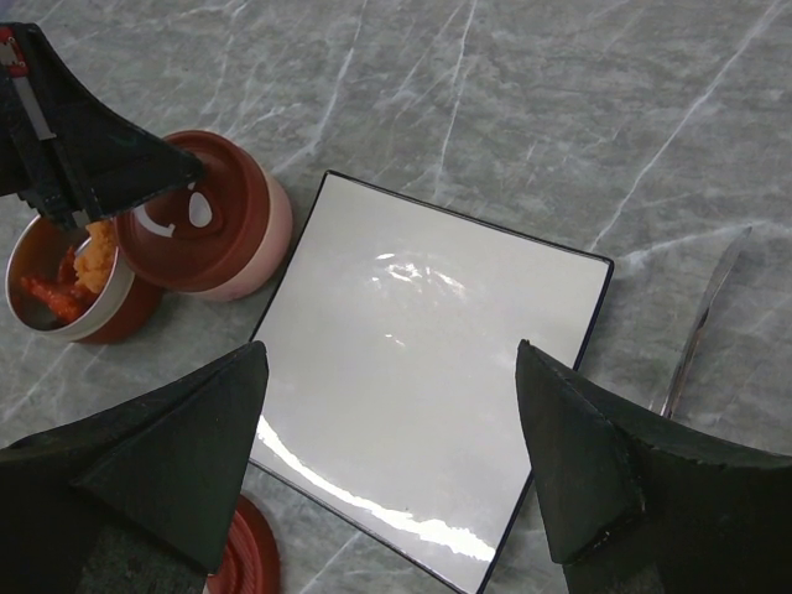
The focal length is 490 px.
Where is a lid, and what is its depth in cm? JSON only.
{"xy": [193, 235], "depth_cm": 33.3}
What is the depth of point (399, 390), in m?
0.33
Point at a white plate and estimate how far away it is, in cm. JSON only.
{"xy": [405, 303], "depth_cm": 33.5}
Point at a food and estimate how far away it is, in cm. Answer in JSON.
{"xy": [69, 296], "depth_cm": 37.3}
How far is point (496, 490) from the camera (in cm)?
28.9
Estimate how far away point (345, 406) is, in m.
0.33
